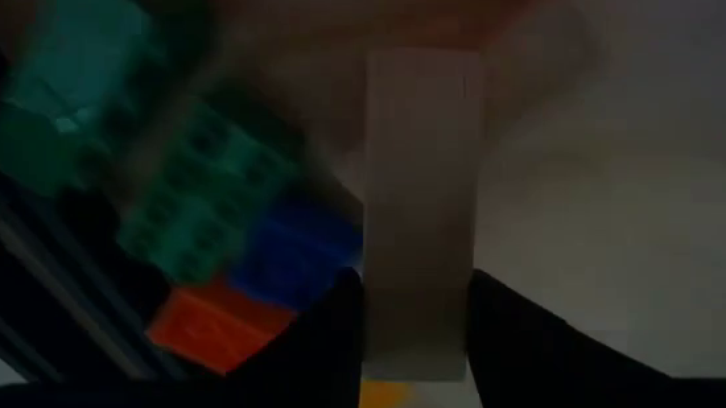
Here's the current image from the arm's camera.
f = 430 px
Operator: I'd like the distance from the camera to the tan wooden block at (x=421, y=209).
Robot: 9.1 centimeters
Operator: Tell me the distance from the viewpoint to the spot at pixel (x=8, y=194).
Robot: 14.3 centimeters
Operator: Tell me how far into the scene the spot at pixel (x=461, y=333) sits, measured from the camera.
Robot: 9.4 centimeters
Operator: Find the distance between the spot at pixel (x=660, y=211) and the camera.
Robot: 14.9 centimeters
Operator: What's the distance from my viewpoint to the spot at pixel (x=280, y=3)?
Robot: 11.9 centimeters
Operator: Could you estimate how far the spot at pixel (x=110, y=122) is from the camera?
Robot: 11.5 centimeters
